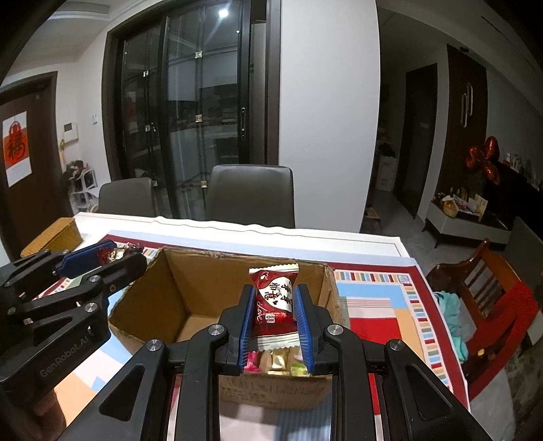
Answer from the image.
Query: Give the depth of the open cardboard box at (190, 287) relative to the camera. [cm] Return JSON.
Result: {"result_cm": 29.9}
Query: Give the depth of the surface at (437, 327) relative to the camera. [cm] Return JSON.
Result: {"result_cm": 29.0}
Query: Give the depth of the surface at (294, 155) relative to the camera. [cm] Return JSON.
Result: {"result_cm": 120.5}
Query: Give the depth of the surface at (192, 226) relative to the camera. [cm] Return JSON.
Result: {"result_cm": 62.5}
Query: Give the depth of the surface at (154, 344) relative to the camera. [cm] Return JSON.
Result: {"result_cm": 6.2}
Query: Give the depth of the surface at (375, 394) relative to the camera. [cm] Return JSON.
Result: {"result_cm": 21.3}
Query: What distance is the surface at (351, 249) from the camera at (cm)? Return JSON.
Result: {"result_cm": 52.9}
